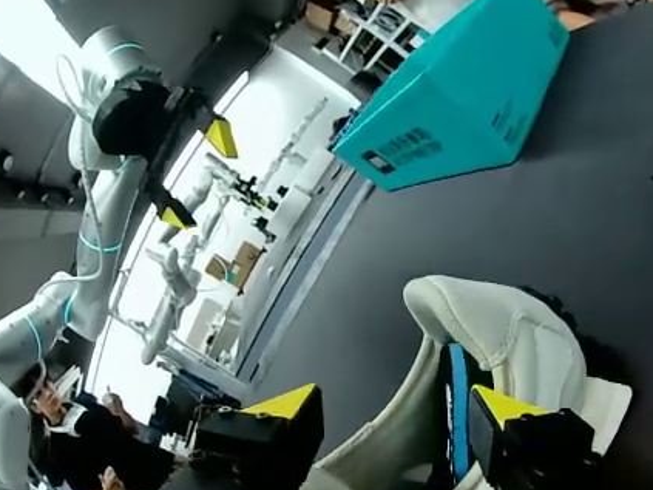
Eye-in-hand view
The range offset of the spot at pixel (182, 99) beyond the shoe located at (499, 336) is 21 cm.
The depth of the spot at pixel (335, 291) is 60 cm.
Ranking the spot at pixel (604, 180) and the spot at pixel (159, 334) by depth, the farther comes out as the spot at pixel (159, 334).
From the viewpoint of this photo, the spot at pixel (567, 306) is 16 cm away.
